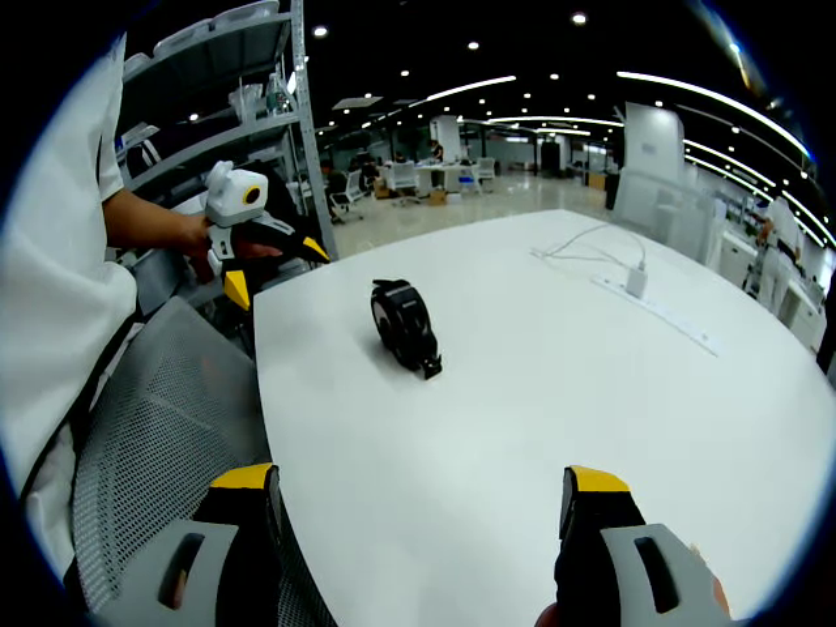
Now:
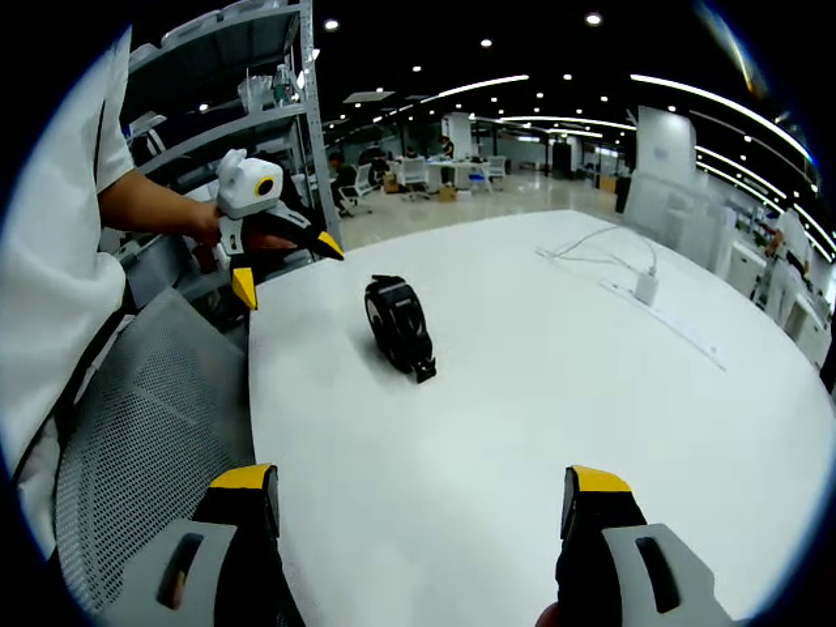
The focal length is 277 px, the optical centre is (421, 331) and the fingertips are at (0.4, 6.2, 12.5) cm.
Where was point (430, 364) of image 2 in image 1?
[436, 362]
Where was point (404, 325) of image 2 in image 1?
[411, 325]
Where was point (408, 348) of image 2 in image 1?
[413, 346]
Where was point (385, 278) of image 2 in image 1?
[387, 282]
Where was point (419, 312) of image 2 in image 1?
[425, 313]
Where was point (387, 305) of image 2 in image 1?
[394, 306]
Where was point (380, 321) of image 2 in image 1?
[388, 323]
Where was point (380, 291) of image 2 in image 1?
[387, 294]
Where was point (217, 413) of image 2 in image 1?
[230, 416]
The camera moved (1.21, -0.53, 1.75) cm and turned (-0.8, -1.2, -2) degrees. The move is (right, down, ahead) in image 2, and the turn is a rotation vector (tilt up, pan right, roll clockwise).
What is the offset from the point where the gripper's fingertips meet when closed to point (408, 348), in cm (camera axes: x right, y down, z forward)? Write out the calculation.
In image 1: (413, 346)
Lens distortion: too large to triangulate
Depth: about 28.4 cm
Right of the camera = (x - centre x) * depth / focal length = (408 - 421) * 28.4 / 277 = -1.3 cm
Down from the camera = (y - centre y) * depth / focal length = (348 - 331) * 28.4 / 277 = 1.7 cm
Offset = (right, down, depth) - fingertips = (-1.3, 1.7, 28.4) - (0.4, 6.2, 12.5) = (-1.7, -4.5, 15.9) cm
Between the fingers? no
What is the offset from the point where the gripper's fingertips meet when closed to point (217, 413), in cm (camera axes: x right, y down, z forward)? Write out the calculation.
In image 1: (230, 416)
Lens distortion: too large to triangulate
Depth: about 24.6 cm
Right of the camera: about -23.5 cm
Down from the camera: about 9.4 cm
Offset = (right, down, depth) - fingertips = (-23.5, 9.4, 24.6) - (0.4, 6.2, 12.5) = (-23.9, 3.2, 12.1) cm
Between the fingers? no
